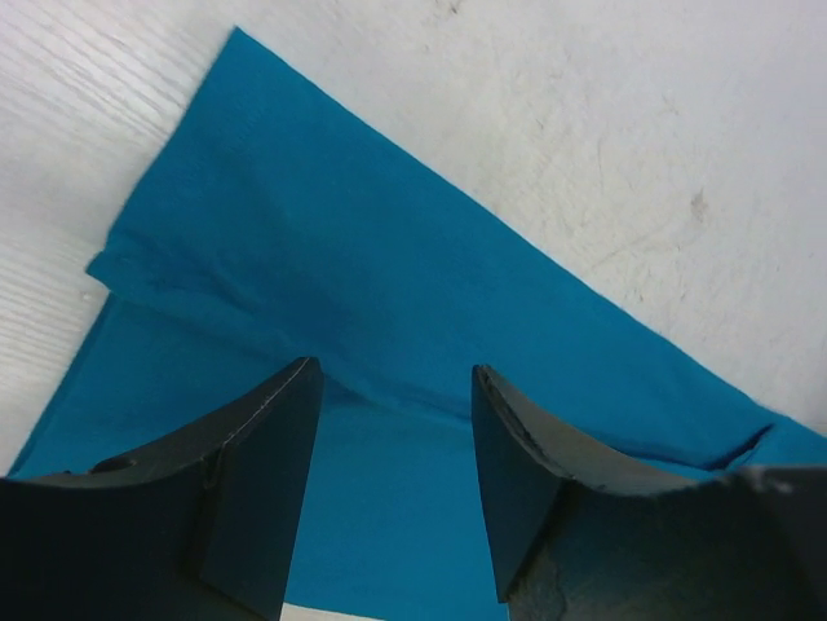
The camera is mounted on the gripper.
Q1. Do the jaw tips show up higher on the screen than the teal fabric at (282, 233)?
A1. No.

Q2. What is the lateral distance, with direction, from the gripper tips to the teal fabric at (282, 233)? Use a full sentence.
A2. Lining my fingers up with the teal fabric takes a sideways move of 4.8 centimetres left.

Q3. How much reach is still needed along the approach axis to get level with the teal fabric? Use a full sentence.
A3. Ignoring sideways offset, the teal fabric is ahead of the fingertips along the gripper's pointing direction by 7.3 centimetres.

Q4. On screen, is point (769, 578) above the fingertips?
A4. No.

